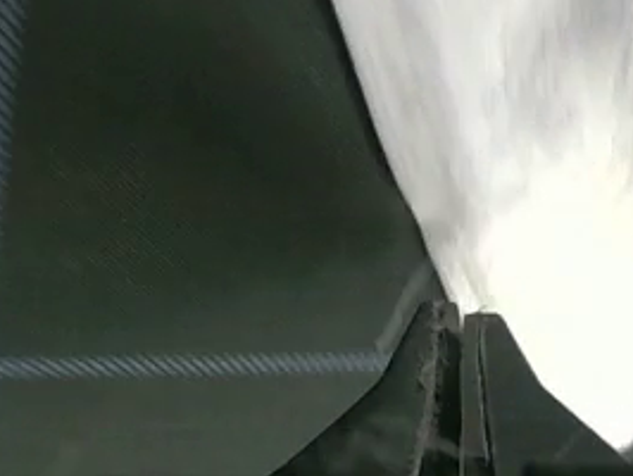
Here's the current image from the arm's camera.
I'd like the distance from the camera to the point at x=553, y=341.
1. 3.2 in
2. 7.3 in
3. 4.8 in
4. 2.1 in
2. 7.3 in
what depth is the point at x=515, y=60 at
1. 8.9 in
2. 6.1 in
2. 6.1 in
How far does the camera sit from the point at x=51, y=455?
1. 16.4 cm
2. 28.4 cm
1. 16.4 cm
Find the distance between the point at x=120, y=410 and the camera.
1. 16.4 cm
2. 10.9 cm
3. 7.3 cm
1. 16.4 cm
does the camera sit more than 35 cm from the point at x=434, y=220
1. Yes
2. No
2. No
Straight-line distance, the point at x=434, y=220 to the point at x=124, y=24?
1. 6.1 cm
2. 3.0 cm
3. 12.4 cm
1. 6.1 cm
